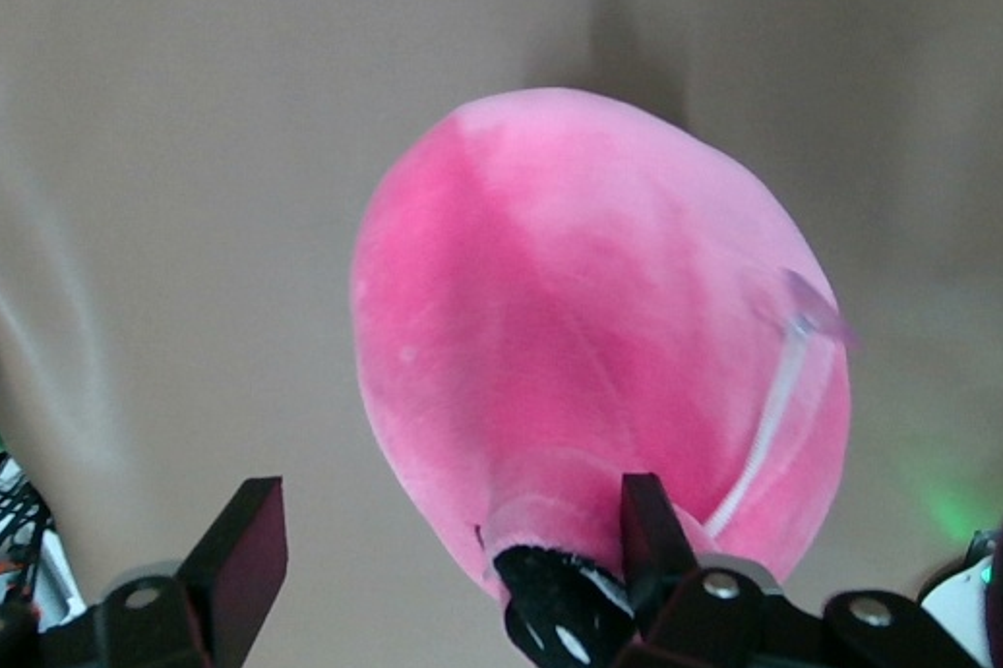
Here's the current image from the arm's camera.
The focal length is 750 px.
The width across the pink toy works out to 13 cm.
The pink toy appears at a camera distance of 18 cm.
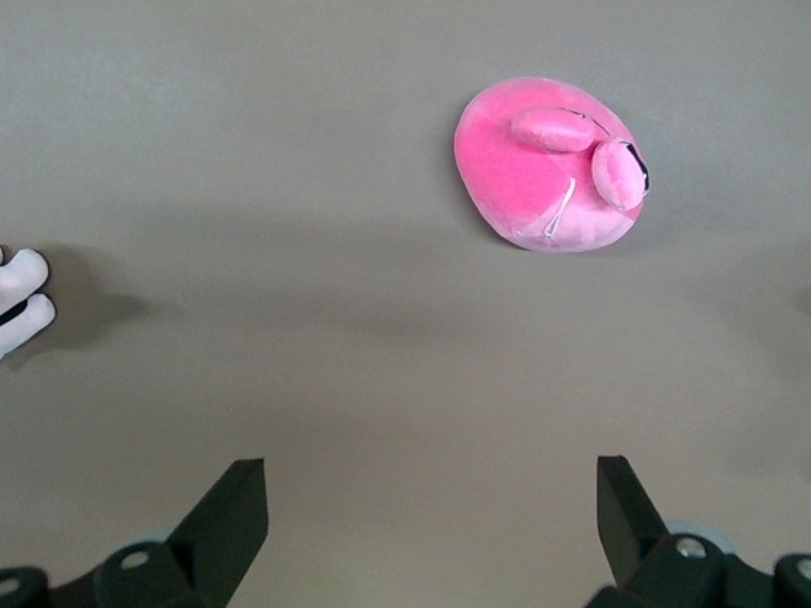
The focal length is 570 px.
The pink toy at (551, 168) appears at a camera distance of 46 cm.
